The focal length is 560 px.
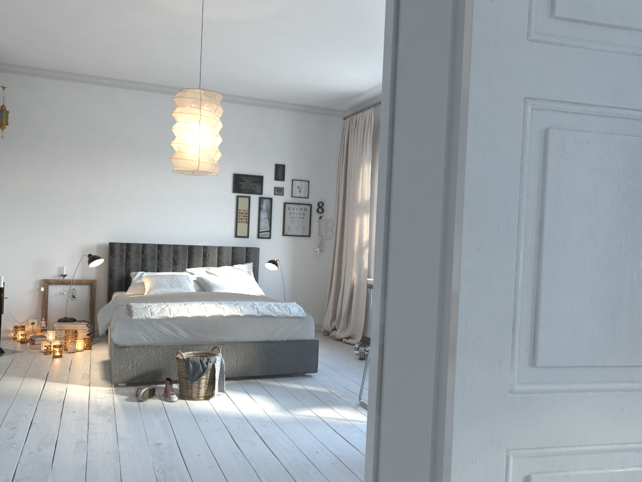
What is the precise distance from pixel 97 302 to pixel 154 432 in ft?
10.6

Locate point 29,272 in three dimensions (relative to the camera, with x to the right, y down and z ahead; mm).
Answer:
(-3074, 226, 5869)

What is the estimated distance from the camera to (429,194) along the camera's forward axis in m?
1.22

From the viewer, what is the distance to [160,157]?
6323mm

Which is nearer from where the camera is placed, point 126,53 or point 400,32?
point 400,32

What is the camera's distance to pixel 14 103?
227 inches

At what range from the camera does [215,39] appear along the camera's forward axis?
4.69 m

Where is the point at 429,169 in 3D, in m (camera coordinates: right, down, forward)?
(0.24, -0.18, 1.22)

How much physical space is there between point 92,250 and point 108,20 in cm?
264

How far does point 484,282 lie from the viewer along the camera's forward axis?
1115 mm

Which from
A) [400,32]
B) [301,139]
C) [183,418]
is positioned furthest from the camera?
[301,139]

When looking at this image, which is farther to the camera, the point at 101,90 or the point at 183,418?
the point at 101,90

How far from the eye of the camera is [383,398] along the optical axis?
1412 mm

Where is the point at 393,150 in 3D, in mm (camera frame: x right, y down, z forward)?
(183, -253, 1404)

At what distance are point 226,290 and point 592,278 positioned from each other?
4905mm

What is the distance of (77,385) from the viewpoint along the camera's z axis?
4192mm

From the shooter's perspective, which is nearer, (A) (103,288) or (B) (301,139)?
(A) (103,288)

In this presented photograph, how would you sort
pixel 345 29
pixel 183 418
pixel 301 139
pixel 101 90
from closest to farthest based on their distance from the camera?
1. pixel 183 418
2. pixel 345 29
3. pixel 101 90
4. pixel 301 139

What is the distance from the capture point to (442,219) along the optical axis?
1.18m

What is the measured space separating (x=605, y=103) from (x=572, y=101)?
8 cm

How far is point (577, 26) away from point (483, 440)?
34.4 inches

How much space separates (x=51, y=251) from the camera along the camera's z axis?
594 cm

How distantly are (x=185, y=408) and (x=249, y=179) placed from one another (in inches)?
139
